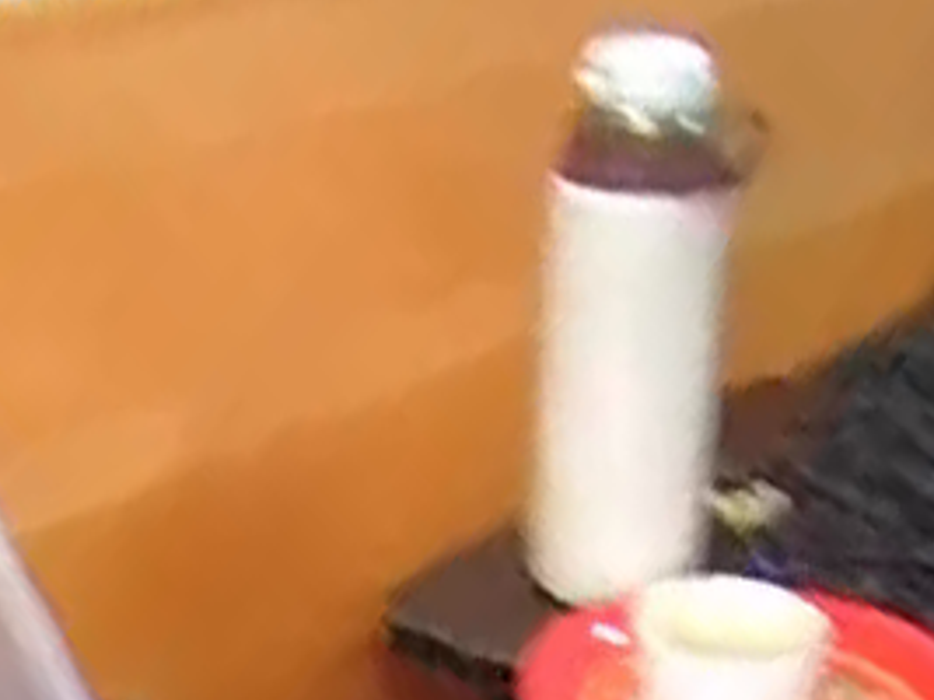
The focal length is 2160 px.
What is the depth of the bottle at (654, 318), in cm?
83.0
